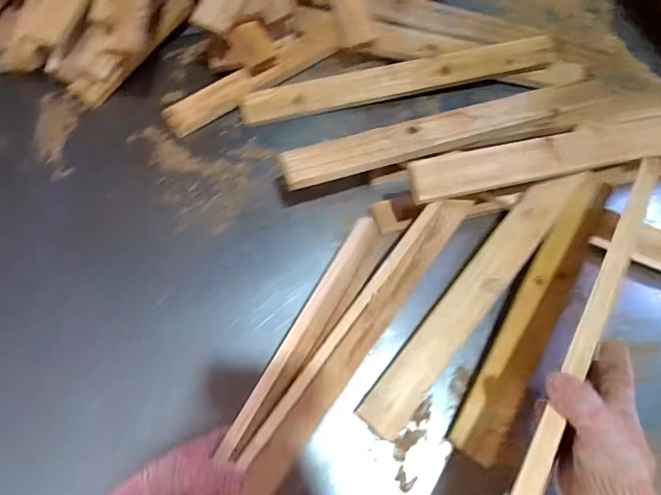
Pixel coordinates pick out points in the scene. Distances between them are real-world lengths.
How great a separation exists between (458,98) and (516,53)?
0.362 feet

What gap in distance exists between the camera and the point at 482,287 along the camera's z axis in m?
0.534

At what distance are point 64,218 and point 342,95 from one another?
445mm

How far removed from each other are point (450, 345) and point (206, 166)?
42.9 centimetres

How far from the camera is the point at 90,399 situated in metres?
0.511

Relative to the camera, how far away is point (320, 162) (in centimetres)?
54.4

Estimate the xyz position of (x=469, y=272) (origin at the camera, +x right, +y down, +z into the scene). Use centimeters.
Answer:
(17.5, 3.1, 54.8)

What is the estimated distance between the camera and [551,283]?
53.6 cm

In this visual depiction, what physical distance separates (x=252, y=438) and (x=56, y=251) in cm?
39.6

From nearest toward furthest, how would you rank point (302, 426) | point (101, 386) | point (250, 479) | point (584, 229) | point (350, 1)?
1. point (250, 479)
2. point (302, 426)
3. point (101, 386)
4. point (584, 229)
5. point (350, 1)

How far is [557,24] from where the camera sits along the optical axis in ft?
2.635

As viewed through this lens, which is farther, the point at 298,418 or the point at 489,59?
the point at 489,59

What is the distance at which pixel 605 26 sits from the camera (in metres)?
0.794

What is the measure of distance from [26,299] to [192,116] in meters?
0.346

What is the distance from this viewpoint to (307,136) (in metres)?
0.671

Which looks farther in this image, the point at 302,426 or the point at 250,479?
the point at 302,426

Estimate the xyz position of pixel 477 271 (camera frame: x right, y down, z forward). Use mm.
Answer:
(184, 30, 544)

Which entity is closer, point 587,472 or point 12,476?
point 587,472

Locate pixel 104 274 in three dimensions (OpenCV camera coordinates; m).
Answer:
(-0.300, 0.036, 0.579)

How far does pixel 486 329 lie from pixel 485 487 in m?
0.177

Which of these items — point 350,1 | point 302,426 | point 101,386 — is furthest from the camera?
point 350,1

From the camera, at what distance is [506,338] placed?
20.48 inches

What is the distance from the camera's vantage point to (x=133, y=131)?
0.681 meters
